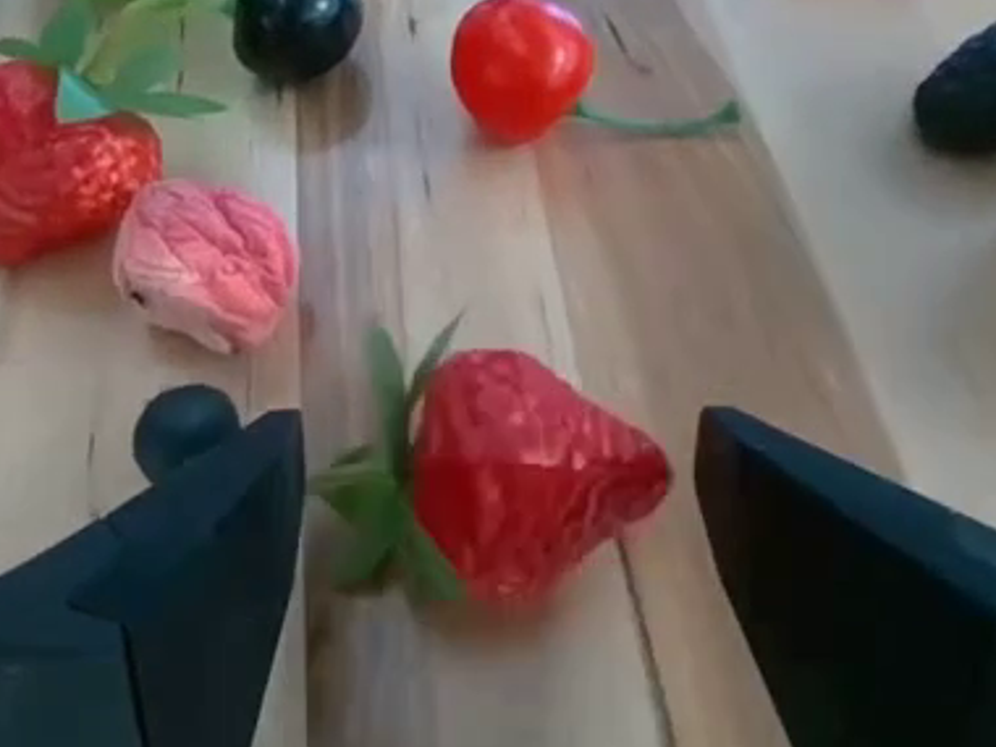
Input: Suppose a cable pulls the cherry tomato at (522, 61) and the red strawberry at (533, 475) toward the lens at the same speed. Does the cherry tomato at (522, 61) arrive first?
Output: No.
Input: If you pan a magnifier downward starting at the photo's top edge, which of the red strawberry at (533, 475) or the cherry tomato at (522, 61) does it pass over first?
Output: The cherry tomato.
Input: If the two objects were actually the same size, which would look smaller in the image, the cherry tomato at (522, 61) or the red strawberry at (533, 475)?
Output: The cherry tomato.
